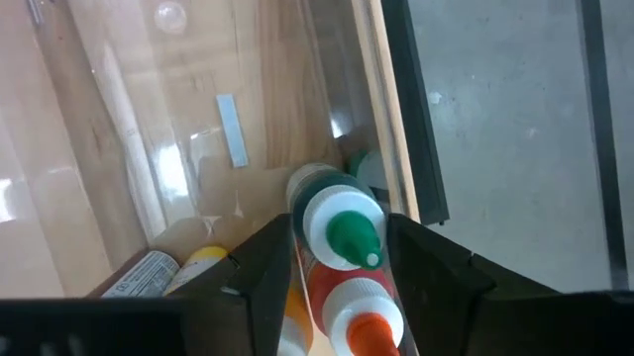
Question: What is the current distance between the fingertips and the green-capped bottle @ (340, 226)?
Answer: Roughly 9 mm

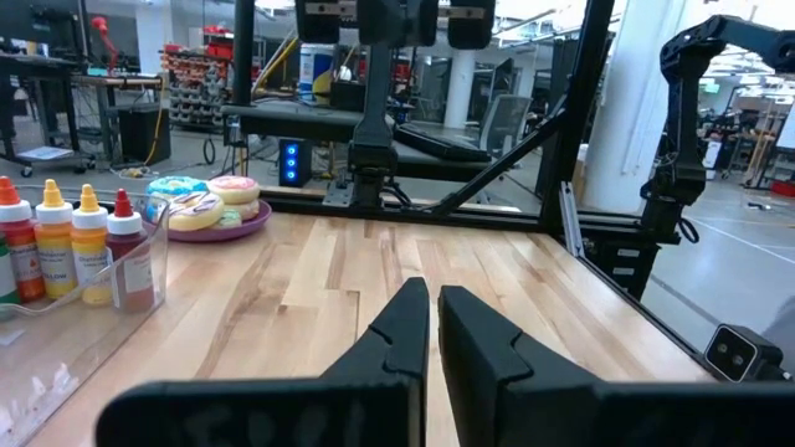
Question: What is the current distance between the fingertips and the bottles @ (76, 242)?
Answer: Roughly 421 mm

